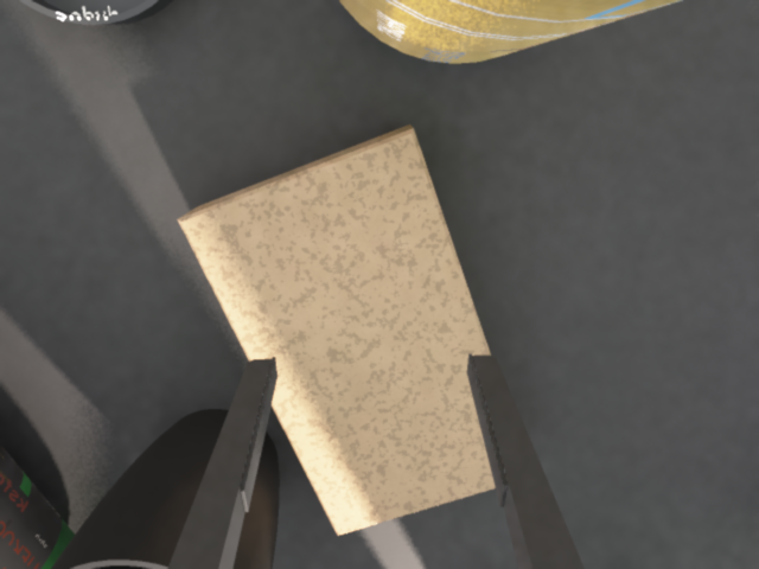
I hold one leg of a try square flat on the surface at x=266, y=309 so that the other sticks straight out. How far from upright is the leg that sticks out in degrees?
0
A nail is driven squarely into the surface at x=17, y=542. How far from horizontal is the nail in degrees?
3
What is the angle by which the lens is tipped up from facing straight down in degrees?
19
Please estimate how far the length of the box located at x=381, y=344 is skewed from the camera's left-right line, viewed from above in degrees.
69
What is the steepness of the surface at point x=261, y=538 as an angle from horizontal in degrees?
88
